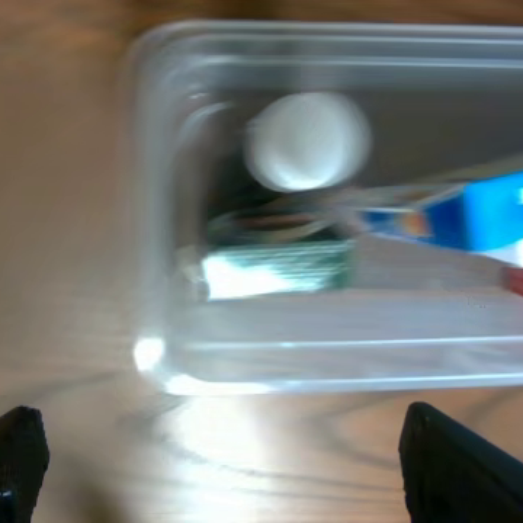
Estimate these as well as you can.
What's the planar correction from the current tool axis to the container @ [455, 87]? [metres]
right: 0.135, up: 0.045

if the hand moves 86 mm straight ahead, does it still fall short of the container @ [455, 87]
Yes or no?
Yes

